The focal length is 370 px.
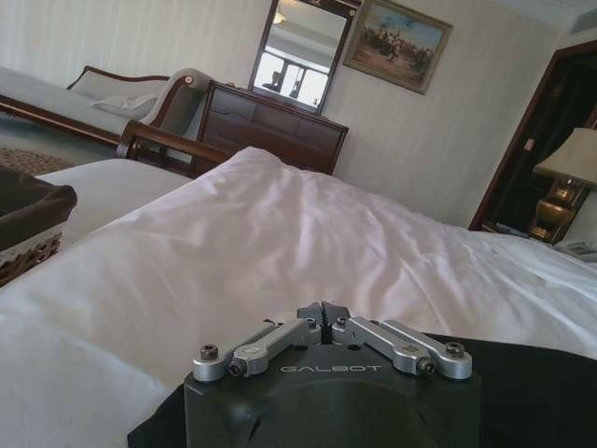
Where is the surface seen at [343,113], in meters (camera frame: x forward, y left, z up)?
(3.426, -0.407, 1.078)

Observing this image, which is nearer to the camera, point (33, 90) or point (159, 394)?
point (159, 394)

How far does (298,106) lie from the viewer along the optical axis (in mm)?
3372

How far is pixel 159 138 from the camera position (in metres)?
1.56

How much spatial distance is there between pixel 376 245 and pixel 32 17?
12.668 feet

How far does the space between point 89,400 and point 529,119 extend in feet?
12.94

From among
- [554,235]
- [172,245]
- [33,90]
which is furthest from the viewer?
[33,90]

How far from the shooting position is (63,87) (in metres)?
3.30

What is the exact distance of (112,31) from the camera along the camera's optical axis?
3.18 metres

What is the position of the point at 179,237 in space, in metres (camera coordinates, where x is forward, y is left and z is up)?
(0.461, 0.151, -0.010)

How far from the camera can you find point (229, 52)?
10.668ft

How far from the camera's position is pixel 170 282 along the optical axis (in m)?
0.35

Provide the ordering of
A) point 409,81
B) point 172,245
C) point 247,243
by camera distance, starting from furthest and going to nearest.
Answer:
point 409,81
point 247,243
point 172,245

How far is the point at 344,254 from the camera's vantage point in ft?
2.24

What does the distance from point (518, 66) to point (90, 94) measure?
12.421 ft

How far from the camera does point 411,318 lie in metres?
0.52

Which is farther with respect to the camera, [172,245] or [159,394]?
[172,245]

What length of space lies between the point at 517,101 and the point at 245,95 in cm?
248.8

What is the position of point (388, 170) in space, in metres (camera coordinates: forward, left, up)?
(3.578, -0.859, 0.572)

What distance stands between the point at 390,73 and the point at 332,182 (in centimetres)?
231.5

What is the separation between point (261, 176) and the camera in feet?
3.54

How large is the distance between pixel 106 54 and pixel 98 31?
190 millimetres

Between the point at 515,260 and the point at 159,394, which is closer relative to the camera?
the point at 159,394
